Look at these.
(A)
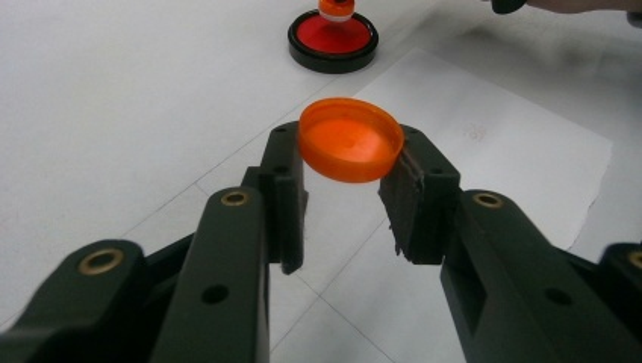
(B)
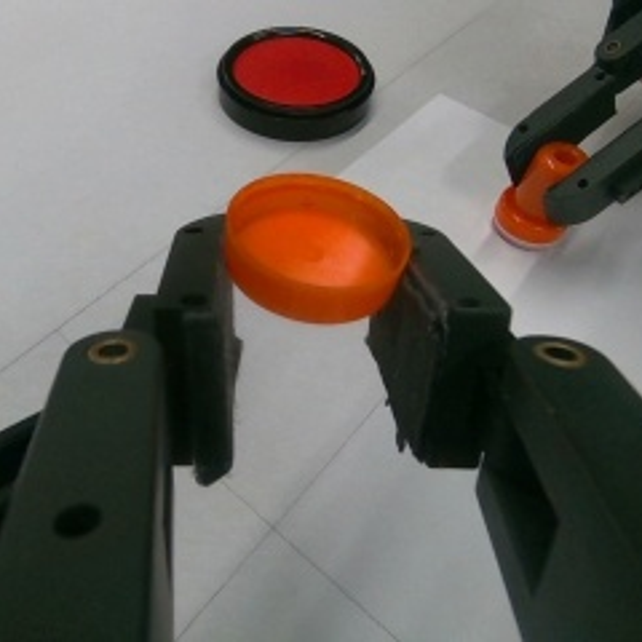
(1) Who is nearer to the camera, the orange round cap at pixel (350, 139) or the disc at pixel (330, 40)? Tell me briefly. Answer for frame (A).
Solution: Should be the orange round cap.
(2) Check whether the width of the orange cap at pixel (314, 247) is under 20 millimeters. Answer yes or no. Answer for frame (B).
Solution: no
